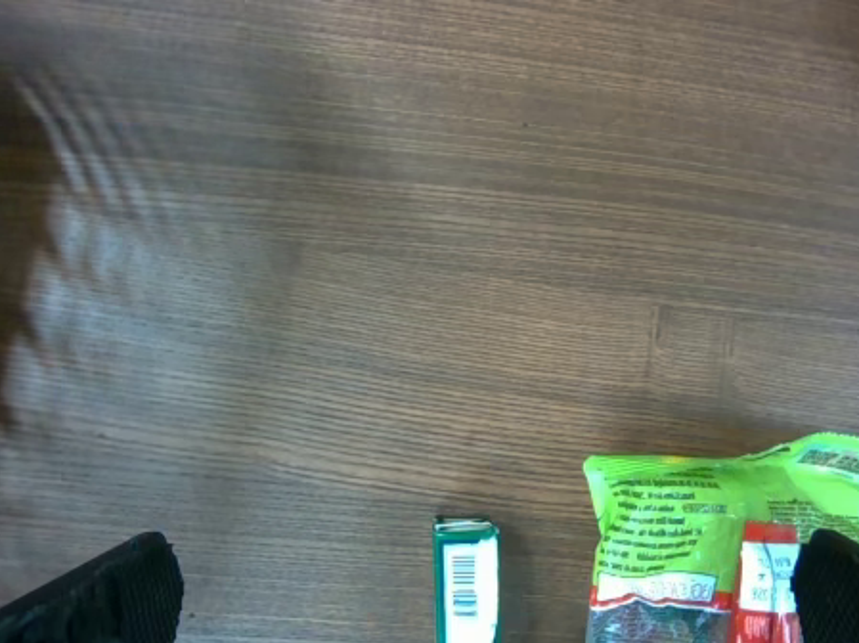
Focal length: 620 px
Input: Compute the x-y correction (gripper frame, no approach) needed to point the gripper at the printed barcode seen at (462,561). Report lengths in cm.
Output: Left: 1.0 centimetres, down: 10.1 centimetres.
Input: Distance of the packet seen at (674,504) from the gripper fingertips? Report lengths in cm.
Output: Roughly 16.3 centimetres.
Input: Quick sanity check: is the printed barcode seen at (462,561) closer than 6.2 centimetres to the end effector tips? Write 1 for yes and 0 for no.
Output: 0
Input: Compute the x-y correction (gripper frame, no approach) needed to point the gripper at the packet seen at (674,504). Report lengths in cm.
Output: Right: 7.1 centimetres, down: 8.8 centimetres.
